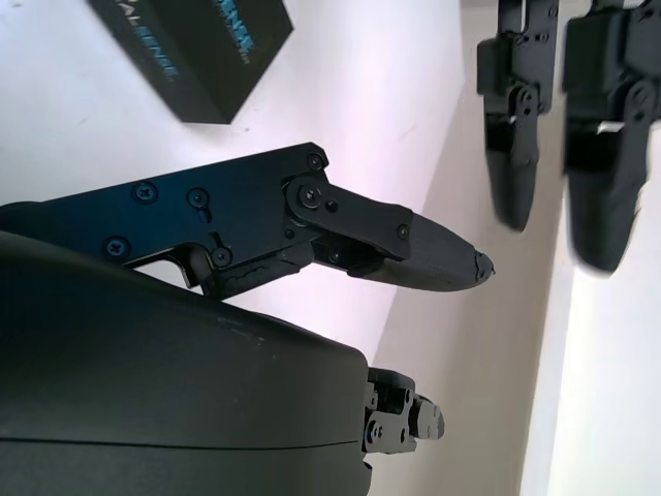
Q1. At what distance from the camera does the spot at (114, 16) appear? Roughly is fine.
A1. Roughly 8 inches.

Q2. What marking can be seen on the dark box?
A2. Blue lettering reading "SENSE".

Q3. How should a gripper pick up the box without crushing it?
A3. Grip opposite sides gently.

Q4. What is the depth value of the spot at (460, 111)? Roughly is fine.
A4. Roughly 43 inches.

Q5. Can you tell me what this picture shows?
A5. Black mechanical robot fingers with jointed, screwed-together links are seen up close over a pale surface, with part of a dark box with blue lettering near the top.

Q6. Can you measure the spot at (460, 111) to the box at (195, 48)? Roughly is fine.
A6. Roughly 39 inches.

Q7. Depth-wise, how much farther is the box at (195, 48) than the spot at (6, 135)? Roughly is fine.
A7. Roughly 1 inch.

